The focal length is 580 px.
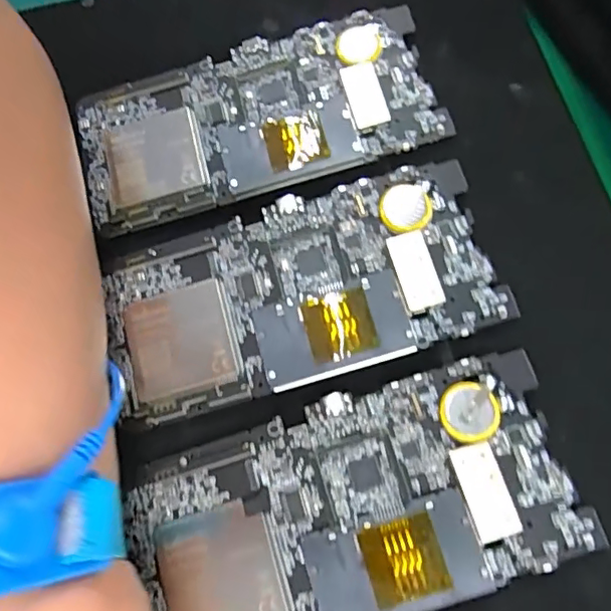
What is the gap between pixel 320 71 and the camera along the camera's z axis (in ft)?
0.83

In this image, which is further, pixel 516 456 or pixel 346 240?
pixel 346 240

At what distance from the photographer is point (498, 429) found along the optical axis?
20.2cm

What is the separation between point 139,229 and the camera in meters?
0.25

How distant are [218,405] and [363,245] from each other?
84 millimetres

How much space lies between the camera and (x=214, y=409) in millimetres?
221

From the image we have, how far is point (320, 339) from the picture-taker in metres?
0.22

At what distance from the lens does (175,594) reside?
0.20m

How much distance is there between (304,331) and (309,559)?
0.263ft

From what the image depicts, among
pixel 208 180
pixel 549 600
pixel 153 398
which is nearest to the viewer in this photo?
pixel 549 600

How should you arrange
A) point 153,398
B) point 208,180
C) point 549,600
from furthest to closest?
point 208,180 → point 153,398 → point 549,600

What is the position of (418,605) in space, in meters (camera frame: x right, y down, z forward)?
(0.037, 0.097, 0.187)

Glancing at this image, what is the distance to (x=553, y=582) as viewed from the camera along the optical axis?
187 millimetres

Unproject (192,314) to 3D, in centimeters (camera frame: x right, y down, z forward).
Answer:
(-4.5, 0.3, 23.0)

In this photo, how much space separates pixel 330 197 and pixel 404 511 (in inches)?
4.84

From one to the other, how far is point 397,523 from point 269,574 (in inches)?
1.85

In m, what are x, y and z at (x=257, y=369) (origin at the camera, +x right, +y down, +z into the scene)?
(-0.018, 0.024, 0.222)

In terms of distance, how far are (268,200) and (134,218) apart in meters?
0.06

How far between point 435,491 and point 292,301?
8.7 centimetres

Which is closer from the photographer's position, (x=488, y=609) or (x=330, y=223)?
(x=488, y=609)

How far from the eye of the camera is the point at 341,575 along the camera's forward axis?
0.632 ft

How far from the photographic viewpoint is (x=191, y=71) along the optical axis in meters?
0.26

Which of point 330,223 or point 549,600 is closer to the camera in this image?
point 549,600
